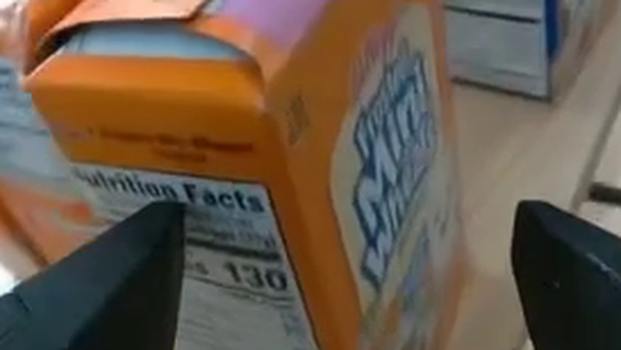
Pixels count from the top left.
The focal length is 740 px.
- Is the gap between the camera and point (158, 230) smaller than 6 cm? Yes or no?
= no
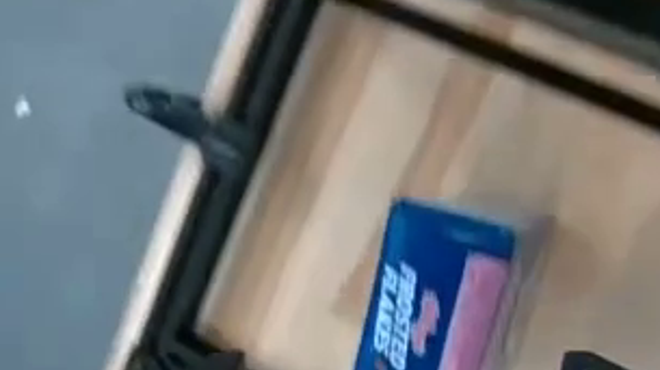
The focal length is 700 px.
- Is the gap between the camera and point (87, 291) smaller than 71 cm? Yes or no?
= no
